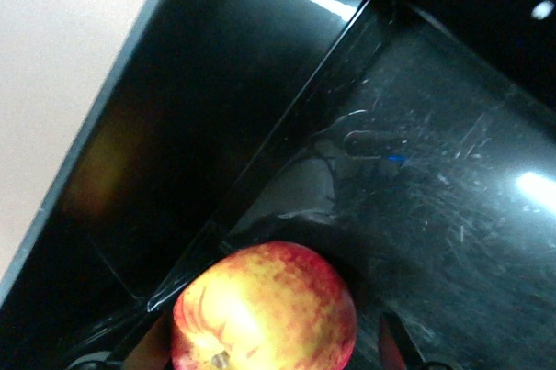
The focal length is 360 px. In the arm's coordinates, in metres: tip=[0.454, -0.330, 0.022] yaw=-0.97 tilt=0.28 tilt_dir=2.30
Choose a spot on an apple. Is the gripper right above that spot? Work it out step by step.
Apple: pixel (264, 327)
Spot straight below the gripper: (274, 334)
Offset right in the picture ≈ 0.013 m (measured parallel to the ground, though from here the point appears left of the landing spot)
Offset up in the picture ≈ 0.025 m
Picture right, in the arm's axes = (cos(yaw), sin(yaw)) = (cos(-0.97), sin(-0.97)) = (0.565, -0.825)
Picture up, in the arm's axes = (-sin(yaw), cos(yaw)) = (0.825, 0.565)
Move = offset right × picture right + offset up × picture up = 0.013 × (0.565, -0.825) + 0.025 × (0.825, 0.565) = (0.028, 0.003) m
Goal = tip + move = (0.454, -0.330) + (0.028, 0.003) = (0.482, -0.327) m
Length of the move = √(0.028² + 0.003²) = 0.028 m
Lined up (within 0.02 m)? 0.028 ≥ 0.02, so no
